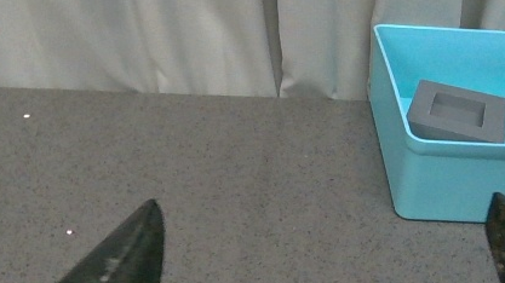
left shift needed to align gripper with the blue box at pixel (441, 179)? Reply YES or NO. NO
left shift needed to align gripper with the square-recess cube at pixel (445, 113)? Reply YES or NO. NO
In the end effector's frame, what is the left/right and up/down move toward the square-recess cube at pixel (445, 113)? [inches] Go 6.5 in to the right and 6.6 in down.
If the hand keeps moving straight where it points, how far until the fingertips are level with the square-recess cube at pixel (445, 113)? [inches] About 13.8 in along the axis.
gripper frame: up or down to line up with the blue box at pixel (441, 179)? In the gripper frame, the vertical direction toward the blue box at pixel (441, 179) is down.
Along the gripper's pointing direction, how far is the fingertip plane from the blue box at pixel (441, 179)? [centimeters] 26.6 cm along the approach axis.
